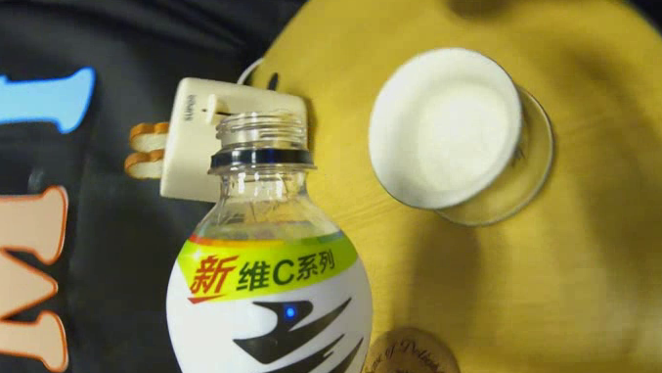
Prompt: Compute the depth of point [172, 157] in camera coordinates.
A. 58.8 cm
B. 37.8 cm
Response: B.

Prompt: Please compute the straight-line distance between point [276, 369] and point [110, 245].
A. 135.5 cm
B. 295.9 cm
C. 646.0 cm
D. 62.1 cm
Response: D.

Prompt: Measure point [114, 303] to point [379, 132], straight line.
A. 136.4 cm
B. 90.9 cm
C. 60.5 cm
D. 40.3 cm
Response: C.

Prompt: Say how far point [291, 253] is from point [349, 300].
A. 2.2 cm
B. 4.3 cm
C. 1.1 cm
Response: A.

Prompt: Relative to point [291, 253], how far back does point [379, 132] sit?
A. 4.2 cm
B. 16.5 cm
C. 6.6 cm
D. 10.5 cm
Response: B.

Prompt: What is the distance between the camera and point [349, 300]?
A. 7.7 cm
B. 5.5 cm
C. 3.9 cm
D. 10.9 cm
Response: A.

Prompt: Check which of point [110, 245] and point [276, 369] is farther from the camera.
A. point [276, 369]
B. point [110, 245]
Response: B.

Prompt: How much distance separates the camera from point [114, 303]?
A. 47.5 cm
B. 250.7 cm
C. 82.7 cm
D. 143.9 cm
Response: A.

